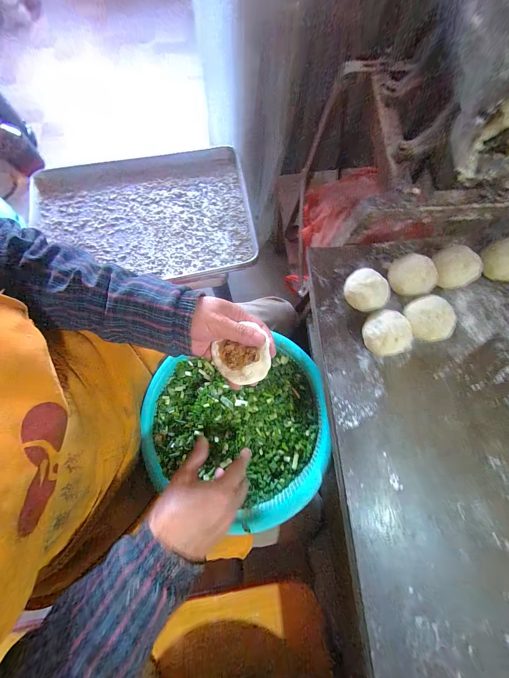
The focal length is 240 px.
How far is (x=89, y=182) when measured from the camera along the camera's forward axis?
0.751 m

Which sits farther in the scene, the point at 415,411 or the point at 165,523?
the point at 415,411

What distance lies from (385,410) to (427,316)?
0.130 m

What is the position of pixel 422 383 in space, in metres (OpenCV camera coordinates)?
(0.224, 0.060, 0.315)

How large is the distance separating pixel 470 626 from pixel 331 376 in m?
0.306

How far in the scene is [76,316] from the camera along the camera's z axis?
282mm

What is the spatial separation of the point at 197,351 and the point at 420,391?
0.297 meters

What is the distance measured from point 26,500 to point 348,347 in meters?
0.338

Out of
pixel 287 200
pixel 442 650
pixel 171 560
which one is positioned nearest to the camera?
pixel 171 560

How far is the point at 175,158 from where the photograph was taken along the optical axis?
748 mm

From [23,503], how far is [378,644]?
14.70 inches

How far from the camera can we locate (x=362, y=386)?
31.4 cm

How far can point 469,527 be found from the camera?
280mm

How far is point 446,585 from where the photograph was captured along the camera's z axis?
0.270m

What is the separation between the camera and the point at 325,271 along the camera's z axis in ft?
1.150

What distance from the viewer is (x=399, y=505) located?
28.4 centimetres

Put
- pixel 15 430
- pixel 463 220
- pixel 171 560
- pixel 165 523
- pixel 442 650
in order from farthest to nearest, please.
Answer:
pixel 463 220 > pixel 442 650 > pixel 165 523 > pixel 171 560 > pixel 15 430

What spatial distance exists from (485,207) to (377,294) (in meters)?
0.203

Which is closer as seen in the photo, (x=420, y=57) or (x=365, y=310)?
(x=365, y=310)

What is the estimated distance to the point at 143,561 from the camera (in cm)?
20.8

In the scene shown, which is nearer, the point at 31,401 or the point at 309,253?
the point at 31,401

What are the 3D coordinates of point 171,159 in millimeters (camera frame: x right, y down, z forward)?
(-263, -568, 750)

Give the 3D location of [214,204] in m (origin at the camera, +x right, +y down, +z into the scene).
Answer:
(-0.121, -0.406, 0.714)
